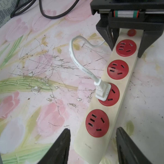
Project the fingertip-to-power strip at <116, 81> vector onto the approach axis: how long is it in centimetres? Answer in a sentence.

Looking down the gripper's axis, the fingertips are behind the power strip at <116, 81> by 8.0 cm.

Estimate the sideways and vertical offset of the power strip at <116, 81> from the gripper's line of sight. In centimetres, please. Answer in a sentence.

In the plane at right angles to the fingers, the tool must move to align with the power strip at <116, 81> by 4.2 cm right and 1.5 cm up.

